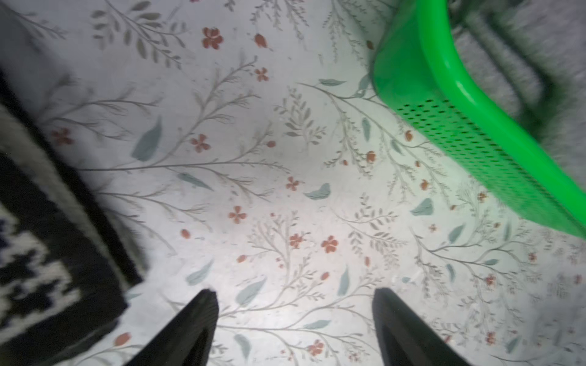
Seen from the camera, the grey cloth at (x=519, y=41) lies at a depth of 10 centimetres.
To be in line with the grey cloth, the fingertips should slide 12 centimetres right.
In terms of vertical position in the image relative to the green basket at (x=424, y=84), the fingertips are further down.
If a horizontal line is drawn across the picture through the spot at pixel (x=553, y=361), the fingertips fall above it.
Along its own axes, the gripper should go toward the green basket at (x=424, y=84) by 9 centimetres right and 8 centimetres up.
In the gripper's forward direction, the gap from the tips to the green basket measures 10 centimetres.
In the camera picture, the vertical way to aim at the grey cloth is up.
